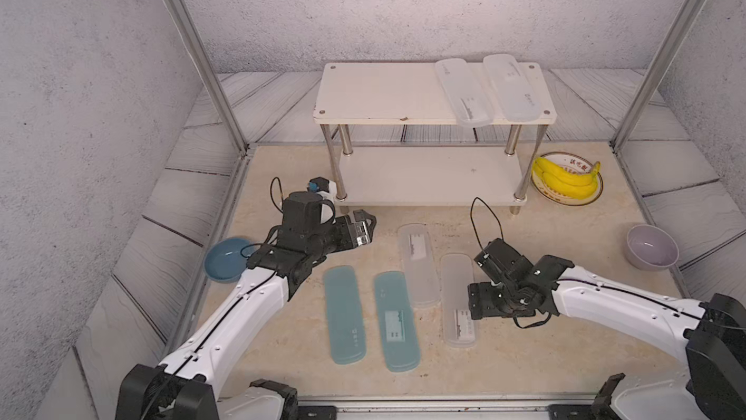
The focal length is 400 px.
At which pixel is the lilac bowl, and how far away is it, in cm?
(642, 238), 94.9 cm
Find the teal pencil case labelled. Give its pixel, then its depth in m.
(396, 314), 0.876 m
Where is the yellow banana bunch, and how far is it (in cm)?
(567, 183), 106.2 cm
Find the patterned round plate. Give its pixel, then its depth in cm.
(571, 163), 117.2 cm
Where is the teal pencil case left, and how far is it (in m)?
(348, 337), 0.846 m
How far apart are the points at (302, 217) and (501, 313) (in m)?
0.42
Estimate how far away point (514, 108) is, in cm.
81.6
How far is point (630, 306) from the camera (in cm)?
50.7
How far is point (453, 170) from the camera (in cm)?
109.1
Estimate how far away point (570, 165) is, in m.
1.17
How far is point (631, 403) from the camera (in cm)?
60.2
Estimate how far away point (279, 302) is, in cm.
56.4
